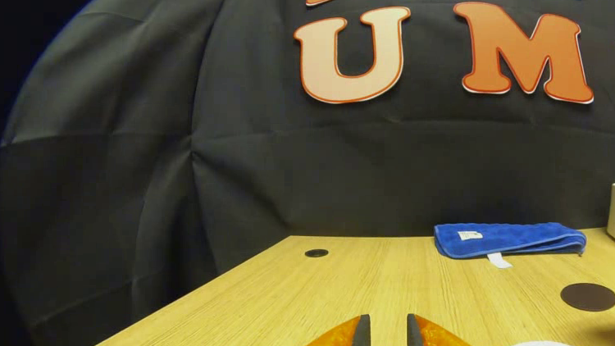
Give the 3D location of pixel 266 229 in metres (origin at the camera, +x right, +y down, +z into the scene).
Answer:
(-0.131, 0.186, 0.775)

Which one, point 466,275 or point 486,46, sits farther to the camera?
point 486,46

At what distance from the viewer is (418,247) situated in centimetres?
56.3

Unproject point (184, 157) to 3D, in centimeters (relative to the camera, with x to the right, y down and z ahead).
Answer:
(-36.4, -6.3, 71.3)

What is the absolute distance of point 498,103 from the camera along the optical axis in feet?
1.57

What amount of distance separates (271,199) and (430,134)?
483 mm

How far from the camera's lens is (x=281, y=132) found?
729 millimetres

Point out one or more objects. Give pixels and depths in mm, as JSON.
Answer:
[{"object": "table", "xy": [269, 301], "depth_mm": 376}, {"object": "dark coaster", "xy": [587, 296], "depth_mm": 167}]

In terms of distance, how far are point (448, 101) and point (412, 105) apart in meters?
0.09

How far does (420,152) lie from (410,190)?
11.3 cm

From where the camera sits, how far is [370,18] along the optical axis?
594mm

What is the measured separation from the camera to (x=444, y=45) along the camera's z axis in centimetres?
52.2

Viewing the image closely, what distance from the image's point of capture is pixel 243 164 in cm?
75.2

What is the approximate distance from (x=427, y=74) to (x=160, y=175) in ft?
2.39

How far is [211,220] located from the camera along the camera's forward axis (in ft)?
2.52

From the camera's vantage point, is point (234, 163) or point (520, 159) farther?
point (234, 163)

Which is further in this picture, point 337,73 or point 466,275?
point 337,73

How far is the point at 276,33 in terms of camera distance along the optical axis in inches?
28.60
